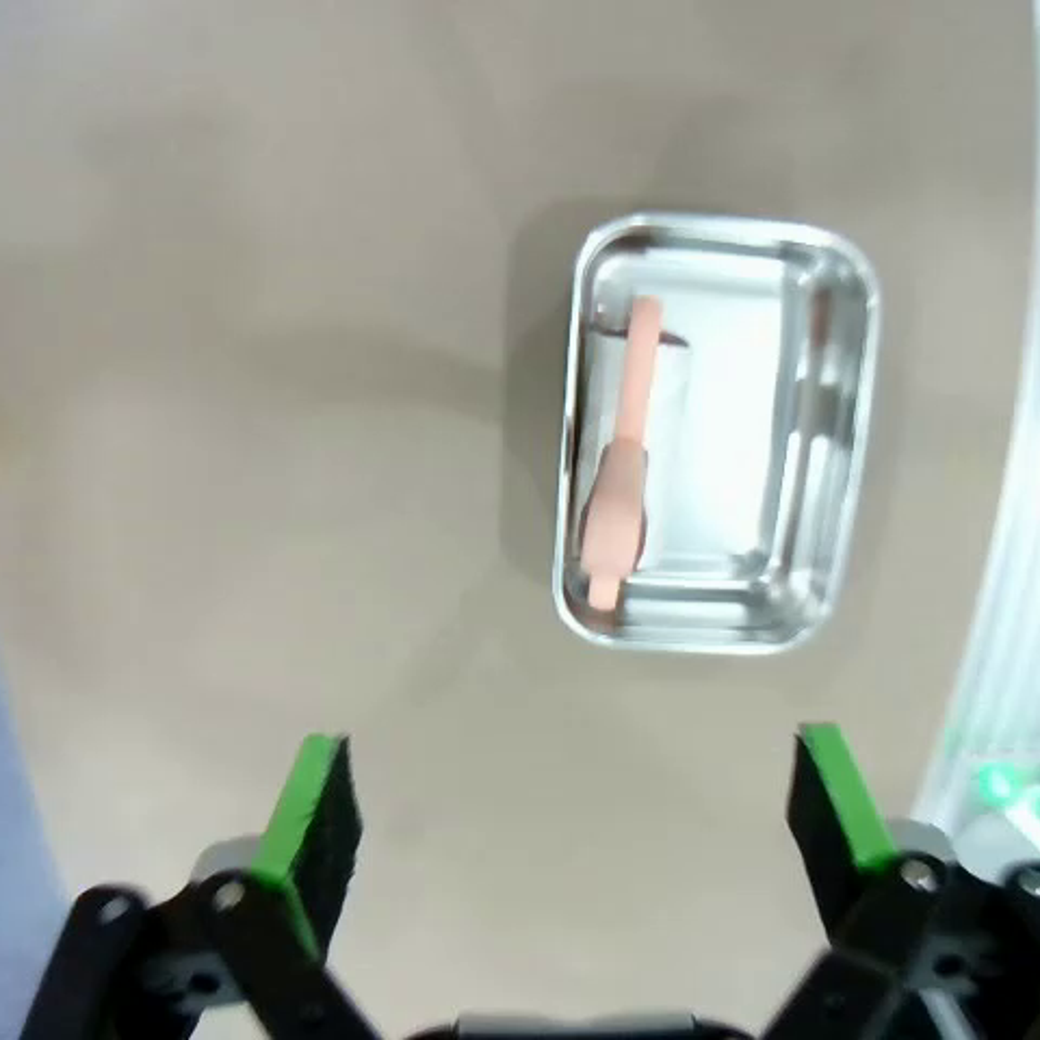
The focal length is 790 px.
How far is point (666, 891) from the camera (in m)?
0.46
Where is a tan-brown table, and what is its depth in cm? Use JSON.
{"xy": [261, 434], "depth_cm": 36.9}
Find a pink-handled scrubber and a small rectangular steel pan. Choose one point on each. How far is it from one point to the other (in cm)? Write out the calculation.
Pink-handled scrubber: pixel (620, 484), depth ≈ 30.0 cm
Small rectangular steel pan: pixel (720, 430), depth ≈ 37.4 cm
Gap across the image ≈ 6.3 cm
Depth gap = 37.4 − 30.0 = 7.4 cm
Distance = √(gap across the image² + depth gap²) = √(6.3² + 7.4²) = 9.7 cm
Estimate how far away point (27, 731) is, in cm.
41.9
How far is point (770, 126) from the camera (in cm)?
32.8
